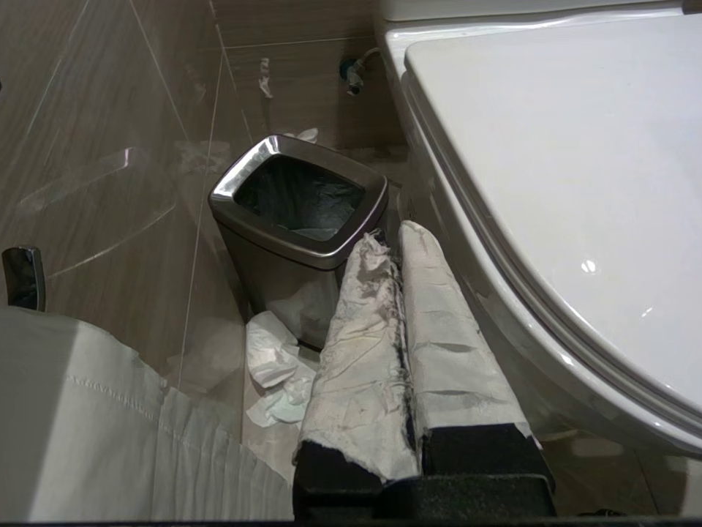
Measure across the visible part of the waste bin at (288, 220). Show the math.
Physical size ≈ 28.1 cm
Edges: (251, 302), (322, 147)
Size in the image = sqrt((322 - 251)^2 + (302 - 147)^2) = 170 px
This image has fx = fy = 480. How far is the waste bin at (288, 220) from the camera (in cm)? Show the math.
Distance = focal length * physical size / size in the image = 480 * 28.1 / 170 = 79.3 cm
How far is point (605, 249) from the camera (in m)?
0.386
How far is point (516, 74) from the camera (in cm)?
51.3
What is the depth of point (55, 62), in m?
0.338
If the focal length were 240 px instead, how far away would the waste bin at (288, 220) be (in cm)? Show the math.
Distance = focal length * physical size / size in the image = 240 * 28.1 / 170 = 39.7 cm
